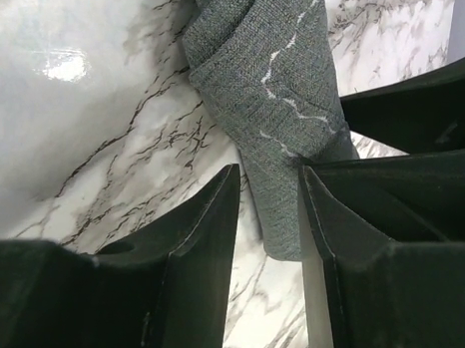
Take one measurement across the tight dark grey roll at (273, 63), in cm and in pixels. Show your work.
Real size: about 6.4 cm
Edge pixels: (190, 73), (331, 57)
Size in the image = sqrt((331 - 190)^2 + (73 - 57)^2) = 142 px
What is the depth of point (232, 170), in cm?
14.0
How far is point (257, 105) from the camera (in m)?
0.17
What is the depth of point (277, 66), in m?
0.16
